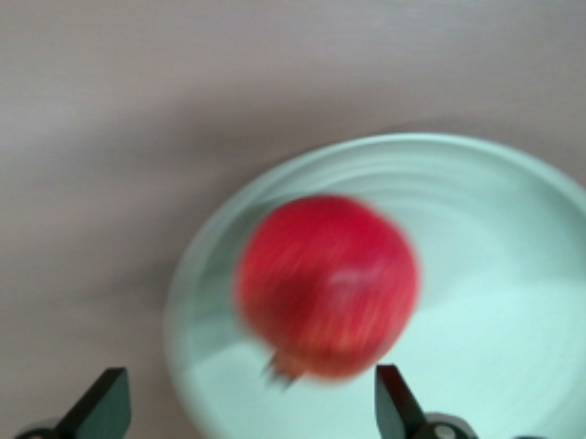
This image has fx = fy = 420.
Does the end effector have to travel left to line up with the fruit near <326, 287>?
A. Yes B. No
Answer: B
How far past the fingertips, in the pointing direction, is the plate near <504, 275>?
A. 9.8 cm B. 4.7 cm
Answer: B
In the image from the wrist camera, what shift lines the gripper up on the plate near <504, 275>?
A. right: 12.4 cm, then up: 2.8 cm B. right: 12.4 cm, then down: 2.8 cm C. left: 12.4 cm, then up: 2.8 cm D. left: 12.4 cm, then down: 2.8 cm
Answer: A
